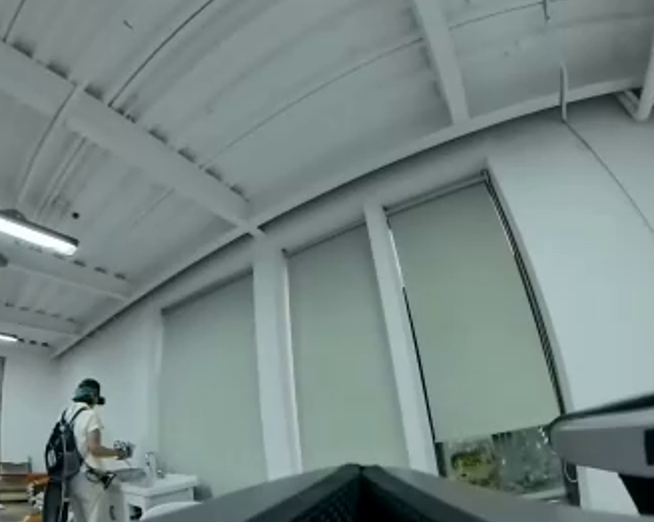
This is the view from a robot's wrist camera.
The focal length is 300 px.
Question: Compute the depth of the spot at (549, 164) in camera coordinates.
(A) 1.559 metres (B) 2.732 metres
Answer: (A)

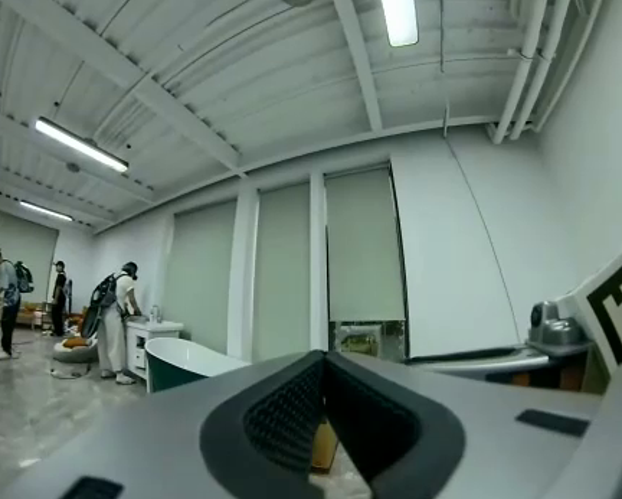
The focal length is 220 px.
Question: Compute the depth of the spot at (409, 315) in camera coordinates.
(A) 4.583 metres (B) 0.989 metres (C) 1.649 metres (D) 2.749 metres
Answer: (C)

